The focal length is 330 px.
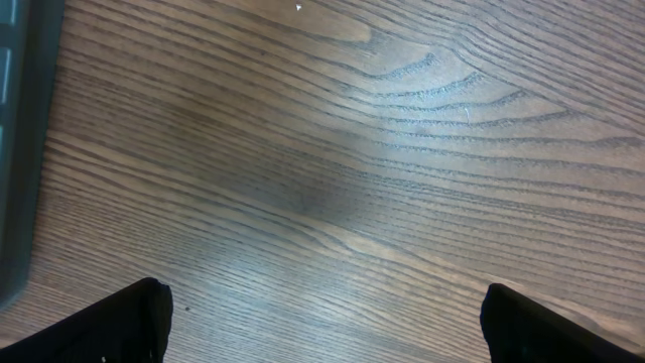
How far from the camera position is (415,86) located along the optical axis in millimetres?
198

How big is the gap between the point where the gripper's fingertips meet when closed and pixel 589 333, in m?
0.062

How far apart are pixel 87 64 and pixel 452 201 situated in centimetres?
24.1

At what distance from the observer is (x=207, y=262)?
0.226 m

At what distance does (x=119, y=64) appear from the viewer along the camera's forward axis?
192 mm

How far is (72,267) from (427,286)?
0.820 feet

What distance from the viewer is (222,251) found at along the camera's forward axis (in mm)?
224

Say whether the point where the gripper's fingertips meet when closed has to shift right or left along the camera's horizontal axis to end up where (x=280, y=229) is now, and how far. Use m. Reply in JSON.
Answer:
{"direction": "left", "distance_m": 0.028}

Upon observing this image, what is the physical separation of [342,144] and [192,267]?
133mm

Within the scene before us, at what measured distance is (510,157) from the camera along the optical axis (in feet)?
0.687

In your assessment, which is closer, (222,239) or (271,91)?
(271,91)

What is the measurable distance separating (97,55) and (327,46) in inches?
5.34

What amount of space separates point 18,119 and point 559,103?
1.012 feet

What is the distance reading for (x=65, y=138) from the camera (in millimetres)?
203

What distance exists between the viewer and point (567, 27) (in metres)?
0.190

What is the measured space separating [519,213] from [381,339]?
13.3cm

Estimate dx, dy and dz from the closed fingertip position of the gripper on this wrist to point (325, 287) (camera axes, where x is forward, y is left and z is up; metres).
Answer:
(0.137, -0.002, -0.041)

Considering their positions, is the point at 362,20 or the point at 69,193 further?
the point at 69,193

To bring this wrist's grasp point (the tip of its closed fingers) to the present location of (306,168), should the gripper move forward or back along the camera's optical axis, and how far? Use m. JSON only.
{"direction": "forward", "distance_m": 0.114}

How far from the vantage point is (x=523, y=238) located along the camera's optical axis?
0.734 ft

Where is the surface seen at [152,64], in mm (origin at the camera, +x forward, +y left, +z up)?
(193, 101, 70)

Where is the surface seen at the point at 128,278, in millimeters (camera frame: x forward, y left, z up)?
(228, 137, -68)

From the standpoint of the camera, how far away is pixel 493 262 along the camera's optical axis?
228 millimetres

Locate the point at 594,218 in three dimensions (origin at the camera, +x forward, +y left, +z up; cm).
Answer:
(22.0, -18.4, -2.5)
